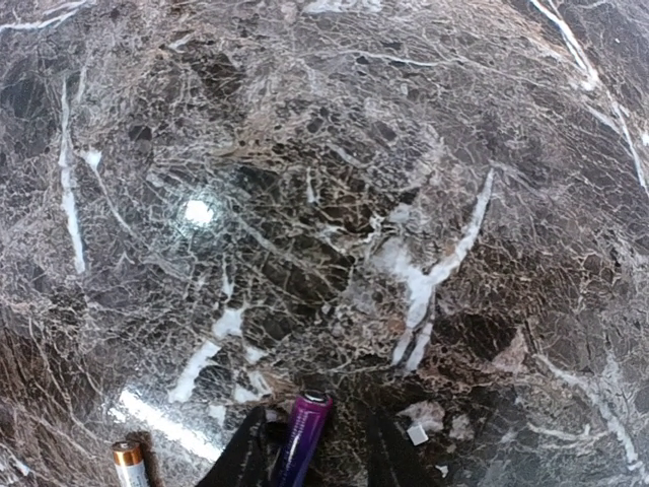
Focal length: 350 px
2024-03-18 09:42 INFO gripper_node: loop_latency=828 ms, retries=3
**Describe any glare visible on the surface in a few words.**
Bright reflections on the left side

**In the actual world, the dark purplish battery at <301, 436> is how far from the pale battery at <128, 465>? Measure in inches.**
about 2.3 inches

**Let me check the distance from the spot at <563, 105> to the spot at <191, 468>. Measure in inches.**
about 7.6 inches

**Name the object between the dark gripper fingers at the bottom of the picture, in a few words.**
A purple battery

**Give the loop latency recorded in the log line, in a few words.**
828 ms

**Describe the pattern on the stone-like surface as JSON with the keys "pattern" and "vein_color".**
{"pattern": "marbled veins", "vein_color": "white"}

